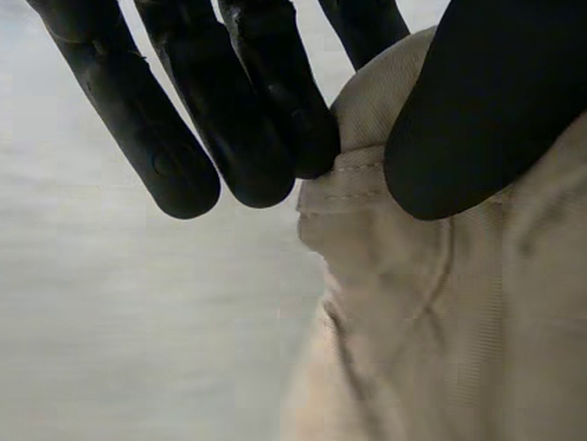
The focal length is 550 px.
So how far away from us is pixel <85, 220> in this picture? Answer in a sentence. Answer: In this image, the depth of pixel <85, 220> is roughly 59.7 centimeters.
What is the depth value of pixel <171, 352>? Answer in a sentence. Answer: The distance between the camera and pixel <171, 352> comes out to 53.9 centimeters.
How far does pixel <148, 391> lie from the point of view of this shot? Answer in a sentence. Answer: Looking through the camera, pixel <148, 391> is about 52.3 centimeters away.
